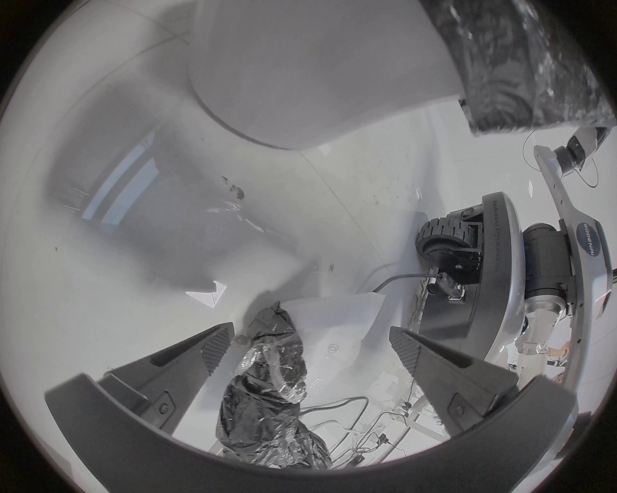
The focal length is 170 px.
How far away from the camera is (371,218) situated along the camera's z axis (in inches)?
9.56

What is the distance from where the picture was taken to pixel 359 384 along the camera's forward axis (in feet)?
0.901

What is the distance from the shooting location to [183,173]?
0.101m

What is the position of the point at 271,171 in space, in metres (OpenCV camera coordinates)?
(-0.034, -0.069, 0.144)

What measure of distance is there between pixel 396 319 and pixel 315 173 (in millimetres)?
363

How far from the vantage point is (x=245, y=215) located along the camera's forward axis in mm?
134

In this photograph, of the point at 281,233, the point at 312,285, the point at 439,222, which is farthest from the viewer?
the point at 439,222

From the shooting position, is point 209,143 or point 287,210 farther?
point 287,210

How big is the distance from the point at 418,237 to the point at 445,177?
1.824 ft

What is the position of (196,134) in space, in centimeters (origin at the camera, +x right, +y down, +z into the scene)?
(-9.0, -9.1, 10.2)

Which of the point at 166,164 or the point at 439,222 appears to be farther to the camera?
the point at 439,222

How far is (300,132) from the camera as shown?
110 millimetres

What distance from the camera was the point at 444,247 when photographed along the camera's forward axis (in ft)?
0.932

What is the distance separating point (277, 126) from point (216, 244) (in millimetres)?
100

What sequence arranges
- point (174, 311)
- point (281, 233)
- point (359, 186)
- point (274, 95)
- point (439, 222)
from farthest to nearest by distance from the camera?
1. point (439, 222)
2. point (359, 186)
3. point (281, 233)
4. point (174, 311)
5. point (274, 95)

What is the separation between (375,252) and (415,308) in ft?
1.092

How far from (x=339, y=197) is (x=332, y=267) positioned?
0.086 meters

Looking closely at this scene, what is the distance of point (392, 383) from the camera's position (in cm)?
40.7

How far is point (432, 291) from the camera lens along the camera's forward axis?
29.6 cm

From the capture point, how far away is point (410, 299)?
1.284 ft

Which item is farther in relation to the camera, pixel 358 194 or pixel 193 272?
pixel 358 194

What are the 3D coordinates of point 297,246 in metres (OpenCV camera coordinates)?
(-0.011, 0.000, 0.167)
